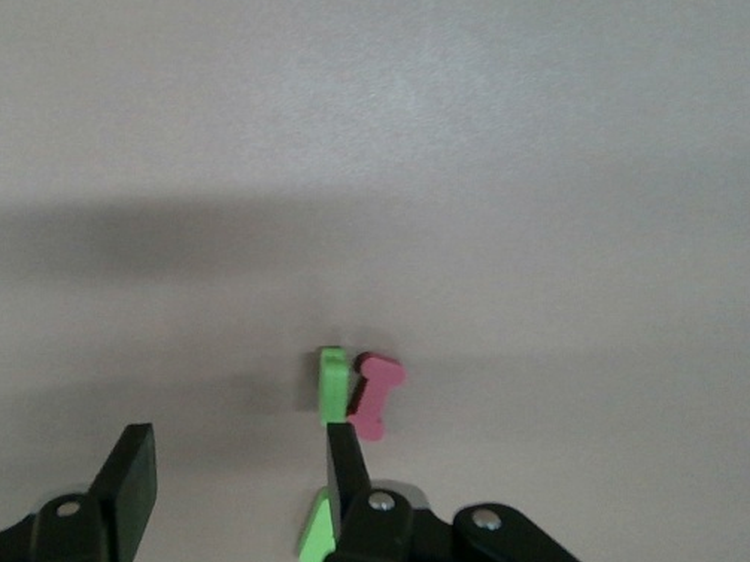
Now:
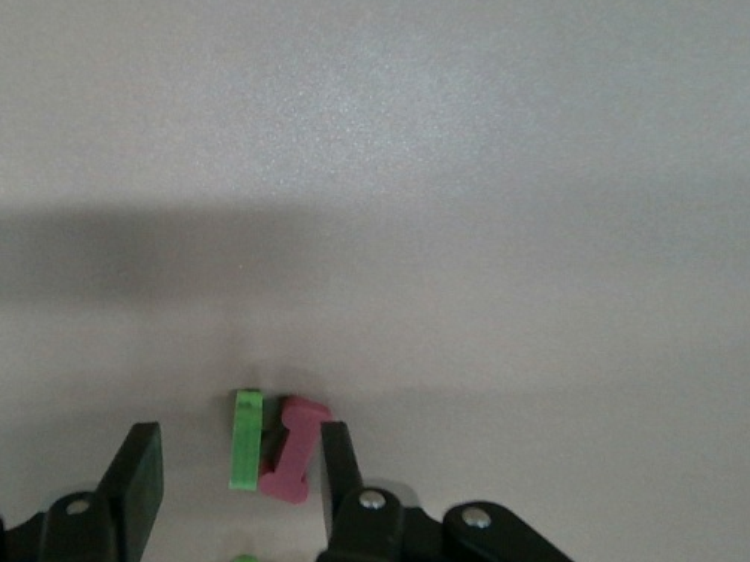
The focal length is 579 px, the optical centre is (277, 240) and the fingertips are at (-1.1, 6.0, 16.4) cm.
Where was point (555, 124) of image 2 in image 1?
[594, 114]
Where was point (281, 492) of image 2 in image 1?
[361, 431]
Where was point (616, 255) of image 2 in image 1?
[650, 227]
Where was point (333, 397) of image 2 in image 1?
[405, 353]
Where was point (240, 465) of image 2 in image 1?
[329, 408]
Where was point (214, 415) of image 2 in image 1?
[302, 367]
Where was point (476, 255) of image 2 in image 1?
[525, 229]
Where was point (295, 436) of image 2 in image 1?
[373, 384]
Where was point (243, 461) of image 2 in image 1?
[331, 404]
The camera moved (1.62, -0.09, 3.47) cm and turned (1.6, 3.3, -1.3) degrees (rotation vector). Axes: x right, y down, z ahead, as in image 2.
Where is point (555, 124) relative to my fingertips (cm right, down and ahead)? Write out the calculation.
Match in image 1: (594, 114)
Lens distortion: small
Corrected for the turn = (594, 114) rotated by (-1.6, -3.3, 1.3) degrees = (553, 141)
Shift in y = 141 − 124 = 17 px
Pixels from centre = 141 − 240 = -99 px
Depth = (focal length × move down − pixels from centre × move ahead) / shift = (579 × (-0.09) − (-99) × 3.47) / 17 = (-52.11 − (-343.53)) / 17 = 291.42 / 17 = 17.1 cm
Right of the camera = (x − centre x) × depth / focal length = (555 − 277) × 17.1 / 579 = 8.2 cm
Down from the camera = (y − centre y) × depth / focal length = (124 − 240) × 17.1 / 579 = -3.4 cm
Offset = (right, down, depth) − fingertips = (8.2, -3.4, 17.1) − (-1.1, 6.0, 16.4) = (9.3, -9.4, 0.7) cm
Between the fingers? no
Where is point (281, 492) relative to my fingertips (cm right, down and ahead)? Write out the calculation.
Match in image 1: (361, 431)
Lens distortion: small
Corrected for the turn = (361, 431) rotated by (-1.6, -3.3, 1.3) degrees = (323, 449)
Shift in y = 449 − 492 = -43 px
Pixels from centre = 449 − 240 = 209 px
Depth = (focal length × move down − pixels from centre × move ahead) / shift = (579 × (-0.09) − 209 × 3.47) / (-43) = (-52.11 − 725.23) / (-43) = -777.34 / (-43) = 18.1 cm
Right of the camera = (x − centre x) × depth / focal length = (281 − 277) × 18.1 / 579 = 0.1 cm
Down from the camera = (y − centre y) × depth / focal length = (492 − 240) × 18.1 / 579 = 7.9 cm
Offset = (right, down, depth) − fingertips = (0.1, 7.9, 18.1) − (-1.1, 6.0, 16.4) = (1.2, 1.9, 1.7) cm
Between the fingers? no
